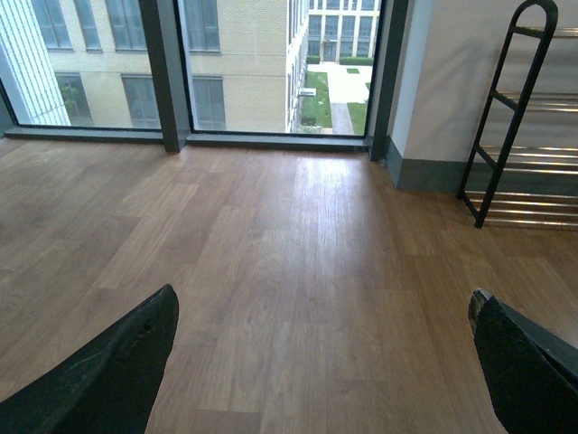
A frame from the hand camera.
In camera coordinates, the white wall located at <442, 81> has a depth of 107.1 centimeters.
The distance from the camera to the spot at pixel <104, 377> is 6.7 centimeters.
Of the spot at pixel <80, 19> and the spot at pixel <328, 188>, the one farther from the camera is the spot at pixel <80, 19>.
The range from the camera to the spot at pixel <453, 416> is 57.8 centimeters.
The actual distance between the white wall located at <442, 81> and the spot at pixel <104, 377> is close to 120.5 centimeters.
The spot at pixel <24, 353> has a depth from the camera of 66.5 centimeters.
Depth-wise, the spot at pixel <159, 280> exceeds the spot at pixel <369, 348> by 15.0 centimeters.
